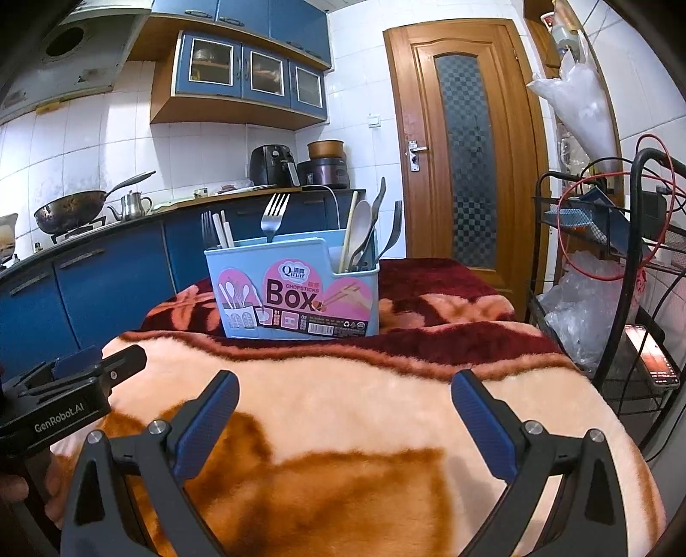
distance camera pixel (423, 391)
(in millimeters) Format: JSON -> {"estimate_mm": 183}
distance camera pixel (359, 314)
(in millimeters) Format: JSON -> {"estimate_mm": 268}
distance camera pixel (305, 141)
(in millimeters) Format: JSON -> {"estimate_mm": 1652}
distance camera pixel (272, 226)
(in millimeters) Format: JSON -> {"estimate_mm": 299}
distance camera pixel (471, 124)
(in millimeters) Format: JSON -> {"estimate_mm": 1054}
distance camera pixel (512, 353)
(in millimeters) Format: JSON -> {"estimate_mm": 207}
